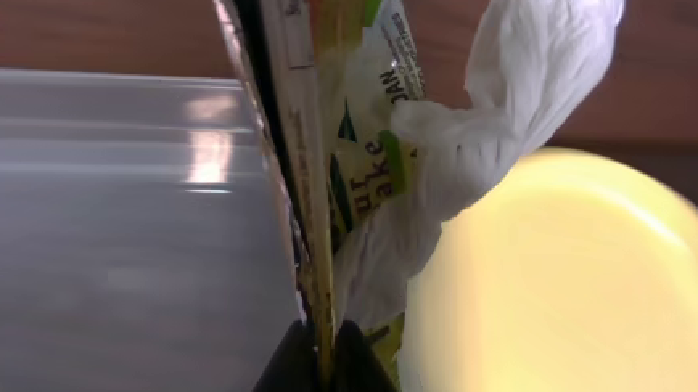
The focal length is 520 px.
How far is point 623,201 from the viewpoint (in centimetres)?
30.1

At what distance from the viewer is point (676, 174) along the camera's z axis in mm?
327

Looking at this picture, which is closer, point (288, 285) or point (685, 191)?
point (288, 285)

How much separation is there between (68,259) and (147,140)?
0.074m

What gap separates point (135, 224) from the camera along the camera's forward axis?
268mm

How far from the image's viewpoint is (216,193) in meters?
0.279

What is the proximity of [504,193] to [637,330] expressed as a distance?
0.100 m

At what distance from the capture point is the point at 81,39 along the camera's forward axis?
0.298 meters

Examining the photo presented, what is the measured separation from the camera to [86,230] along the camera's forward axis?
0.862ft

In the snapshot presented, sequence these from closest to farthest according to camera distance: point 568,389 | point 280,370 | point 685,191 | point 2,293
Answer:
point 280,370 → point 2,293 → point 568,389 → point 685,191

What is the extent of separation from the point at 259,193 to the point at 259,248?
0.030 metres

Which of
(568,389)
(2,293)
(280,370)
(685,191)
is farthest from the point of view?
(685,191)

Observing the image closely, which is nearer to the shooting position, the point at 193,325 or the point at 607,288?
the point at 193,325

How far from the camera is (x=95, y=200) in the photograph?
0.880 feet

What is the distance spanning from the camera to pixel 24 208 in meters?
0.261

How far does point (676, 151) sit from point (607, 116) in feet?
0.152

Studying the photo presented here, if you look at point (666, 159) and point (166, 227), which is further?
point (666, 159)

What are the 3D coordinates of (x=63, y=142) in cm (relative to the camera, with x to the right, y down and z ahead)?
(-15.6, -2.9, 27.5)

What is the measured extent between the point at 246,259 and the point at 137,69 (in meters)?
0.132

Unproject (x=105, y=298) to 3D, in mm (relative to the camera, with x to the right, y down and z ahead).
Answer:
(-121, 51, 255)

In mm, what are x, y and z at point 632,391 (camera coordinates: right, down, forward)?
(145, 100, 282)

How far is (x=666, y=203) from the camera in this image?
29.8 centimetres

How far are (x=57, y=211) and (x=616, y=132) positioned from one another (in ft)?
1.081
